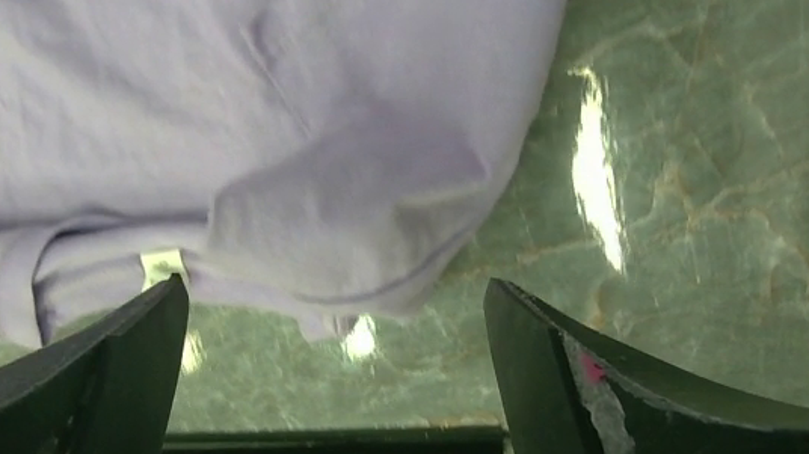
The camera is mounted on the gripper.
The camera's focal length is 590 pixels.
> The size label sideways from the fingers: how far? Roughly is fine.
93 mm to the left
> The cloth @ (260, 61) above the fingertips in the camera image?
yes
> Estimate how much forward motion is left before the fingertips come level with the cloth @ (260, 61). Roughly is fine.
149 mm
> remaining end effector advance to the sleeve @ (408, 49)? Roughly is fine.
136 mm
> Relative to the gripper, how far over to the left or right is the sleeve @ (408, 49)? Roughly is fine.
31 mm to the right
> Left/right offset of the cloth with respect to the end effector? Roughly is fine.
35 mm to the left
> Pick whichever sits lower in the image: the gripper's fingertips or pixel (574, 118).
the gripper's fingertips
